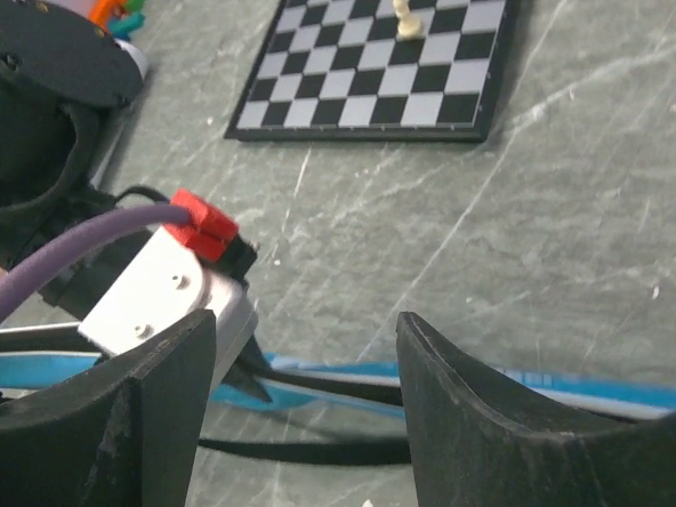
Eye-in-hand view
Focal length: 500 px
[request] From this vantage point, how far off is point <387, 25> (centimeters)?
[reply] I'd say 54.3 cm.
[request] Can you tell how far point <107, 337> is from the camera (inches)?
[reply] The depth is 6.3 in.
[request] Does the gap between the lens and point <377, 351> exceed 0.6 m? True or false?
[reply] False.
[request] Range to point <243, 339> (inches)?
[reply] Its depth is about 7.1 in.
